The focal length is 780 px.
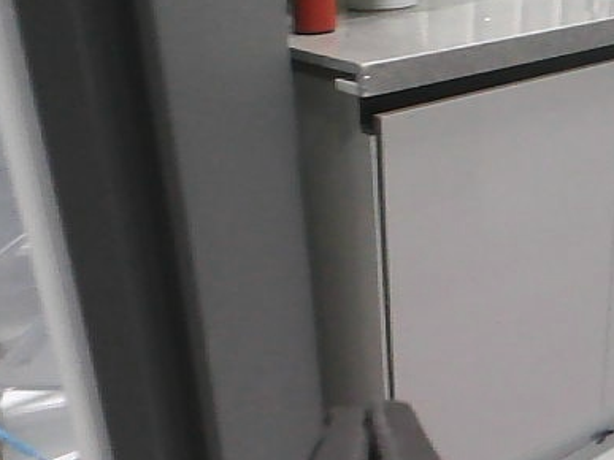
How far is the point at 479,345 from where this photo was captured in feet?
3.98

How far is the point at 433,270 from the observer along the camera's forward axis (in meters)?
1.15

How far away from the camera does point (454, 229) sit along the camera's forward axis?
1.14 meters

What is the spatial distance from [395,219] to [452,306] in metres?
0.19

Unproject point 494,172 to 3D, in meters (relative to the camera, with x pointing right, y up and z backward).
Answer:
(0.277, 0.086, -1.144)

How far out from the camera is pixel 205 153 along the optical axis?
299 millimetres

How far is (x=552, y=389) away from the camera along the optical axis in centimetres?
131.5

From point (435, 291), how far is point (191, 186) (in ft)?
2.96

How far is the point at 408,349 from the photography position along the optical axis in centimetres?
115.1

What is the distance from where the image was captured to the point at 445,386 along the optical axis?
1191 millimetres

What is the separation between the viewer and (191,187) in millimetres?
292

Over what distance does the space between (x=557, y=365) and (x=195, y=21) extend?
1168 mm

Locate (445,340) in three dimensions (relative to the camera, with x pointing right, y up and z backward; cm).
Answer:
(21.1, -16.9, -118.0)

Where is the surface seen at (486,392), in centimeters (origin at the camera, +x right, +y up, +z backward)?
(28.7, -26.0, -123.2)

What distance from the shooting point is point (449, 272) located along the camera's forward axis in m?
1.16
